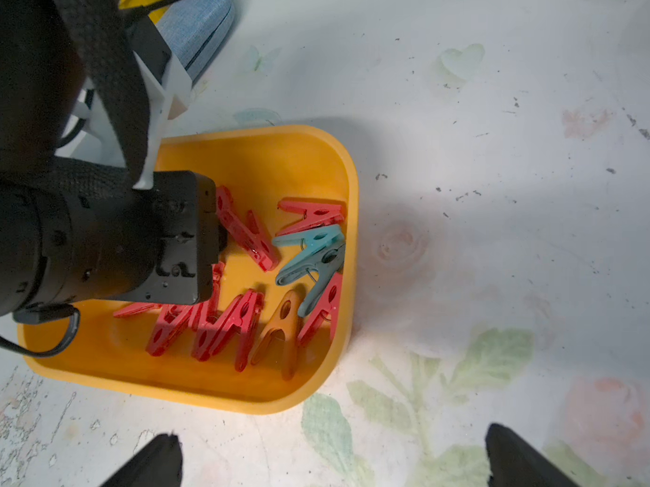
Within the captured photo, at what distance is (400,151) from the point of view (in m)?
0.26

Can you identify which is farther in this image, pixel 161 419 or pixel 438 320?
pixel 161 419

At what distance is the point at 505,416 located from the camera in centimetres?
18.7

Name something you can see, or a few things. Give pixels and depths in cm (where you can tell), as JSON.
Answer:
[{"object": "orange clothespin", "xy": [281, 333], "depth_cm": 23.2}, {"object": "clothespins", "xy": [229, 326], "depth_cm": 24.2}, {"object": "slanted red clothespin", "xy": [247, 236], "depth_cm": 24.7}, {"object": "floral bench", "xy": [554, 215], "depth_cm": 21.7}, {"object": "yellow storage box", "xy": [349, 204]}, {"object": "grey-blue case", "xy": [195, 28], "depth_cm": 33.3}]

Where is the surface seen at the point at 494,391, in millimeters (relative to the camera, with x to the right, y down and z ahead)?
(104, 85, 193)

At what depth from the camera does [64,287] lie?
0.14 metres

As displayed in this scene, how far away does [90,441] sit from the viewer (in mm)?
256

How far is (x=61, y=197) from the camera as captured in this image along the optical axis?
134mm

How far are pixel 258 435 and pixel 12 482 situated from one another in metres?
0.23

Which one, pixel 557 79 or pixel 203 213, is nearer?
pixel 203 213

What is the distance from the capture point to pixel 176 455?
94 millimetres

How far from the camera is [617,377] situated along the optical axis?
179 mm

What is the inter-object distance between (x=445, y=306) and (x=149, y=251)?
187 mm

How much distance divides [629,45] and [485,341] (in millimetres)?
231

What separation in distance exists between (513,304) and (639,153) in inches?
5.02

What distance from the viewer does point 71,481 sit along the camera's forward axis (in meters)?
0.25

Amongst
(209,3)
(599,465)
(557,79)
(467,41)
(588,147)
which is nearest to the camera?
(599,465)

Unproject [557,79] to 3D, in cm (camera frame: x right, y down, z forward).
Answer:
(17.6, -11.5, 24.8)
